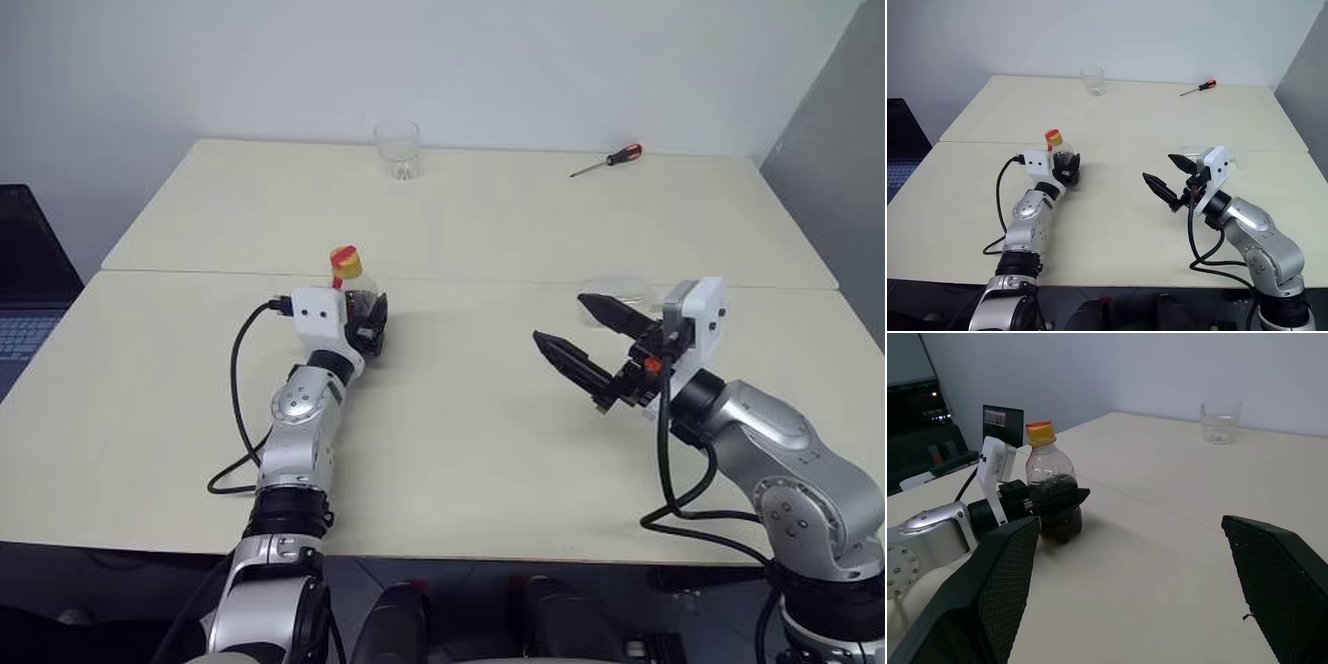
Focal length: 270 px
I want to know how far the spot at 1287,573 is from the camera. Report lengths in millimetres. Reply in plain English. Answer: 68 mm, roughly.
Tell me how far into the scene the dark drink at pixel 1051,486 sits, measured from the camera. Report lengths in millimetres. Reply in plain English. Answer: The depth is 336 mm.
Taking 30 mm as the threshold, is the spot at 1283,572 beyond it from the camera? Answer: yes
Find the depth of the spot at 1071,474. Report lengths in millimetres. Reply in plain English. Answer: Somewhere near 357 mm.
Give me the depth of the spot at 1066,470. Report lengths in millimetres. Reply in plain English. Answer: Maybe 348 mm.
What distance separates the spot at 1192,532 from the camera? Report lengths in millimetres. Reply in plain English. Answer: I'd say 373 mm.
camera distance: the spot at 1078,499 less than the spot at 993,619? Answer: no
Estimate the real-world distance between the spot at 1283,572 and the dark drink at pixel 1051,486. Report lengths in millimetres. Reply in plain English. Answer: About 291 mm.
